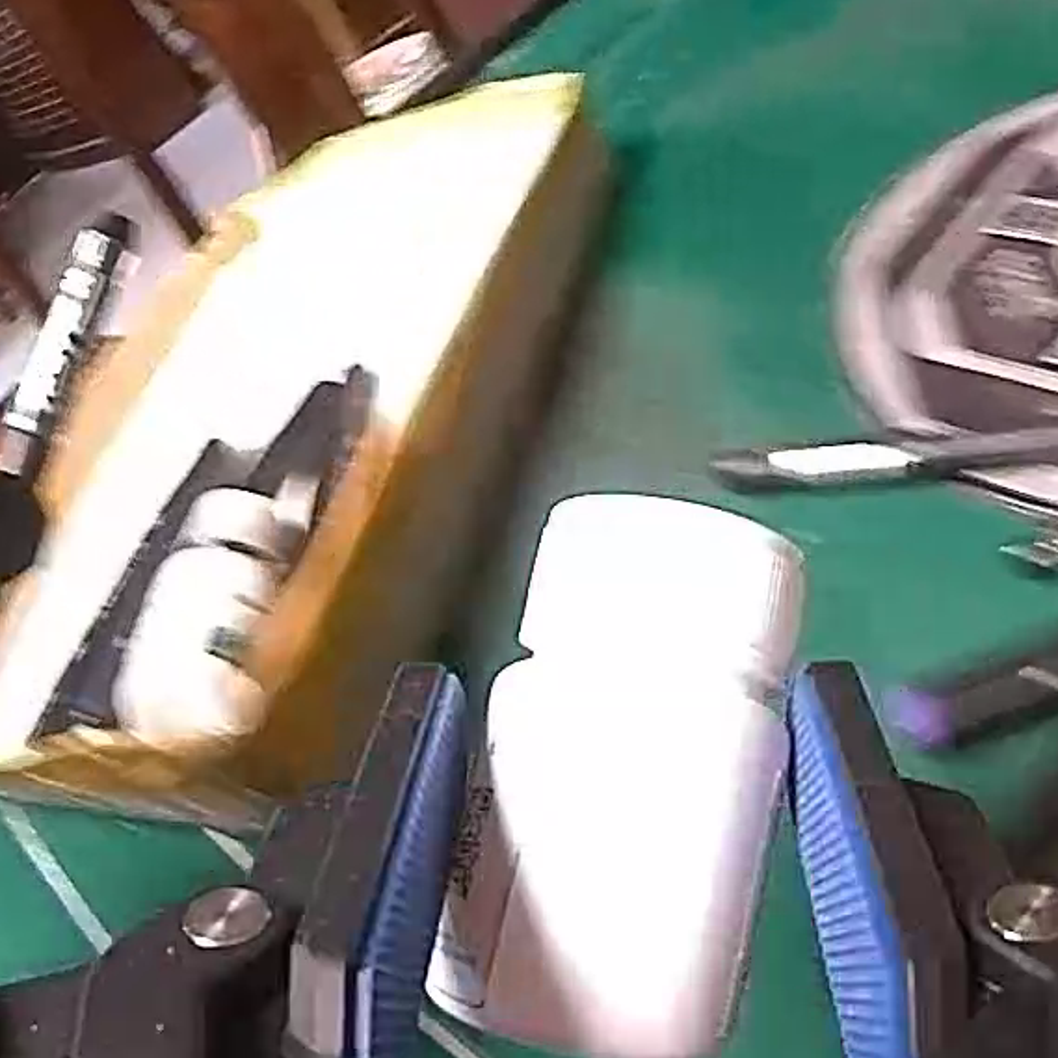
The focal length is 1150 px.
The distance between the lens and the white bottle at (627, 793) is 107 mm.
The white bottle at (627, 793) has a width of 30 mm.
